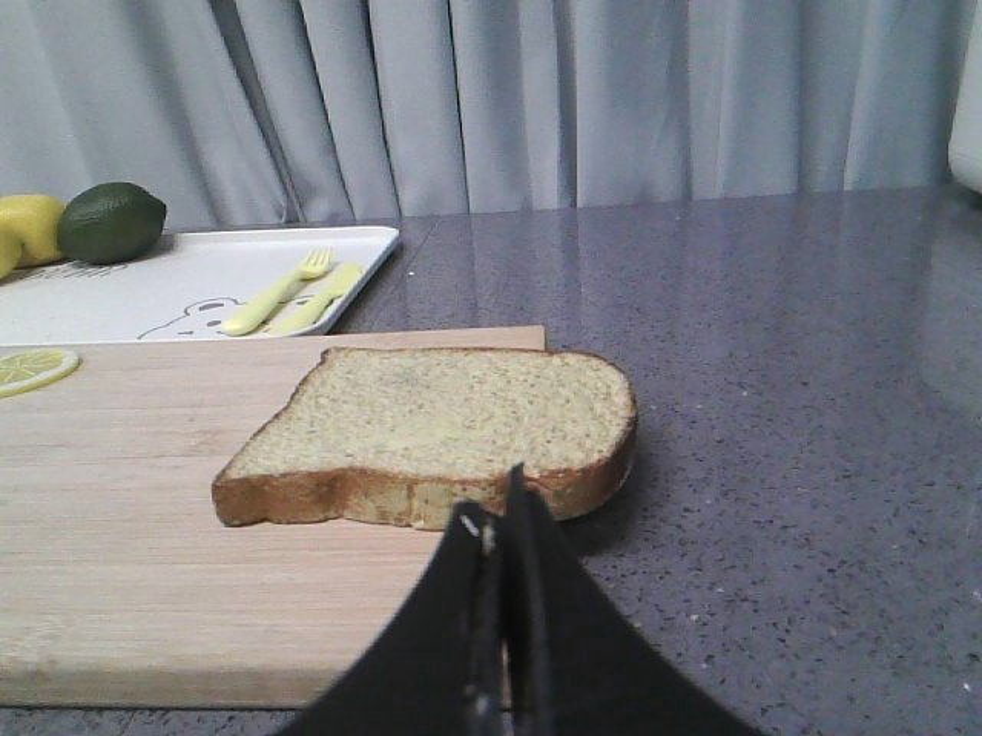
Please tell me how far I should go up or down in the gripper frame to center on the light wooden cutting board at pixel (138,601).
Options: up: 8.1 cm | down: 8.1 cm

down: 8.1 cm

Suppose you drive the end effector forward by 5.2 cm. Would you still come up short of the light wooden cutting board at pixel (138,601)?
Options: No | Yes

Yes

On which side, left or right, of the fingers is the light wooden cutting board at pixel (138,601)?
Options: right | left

left

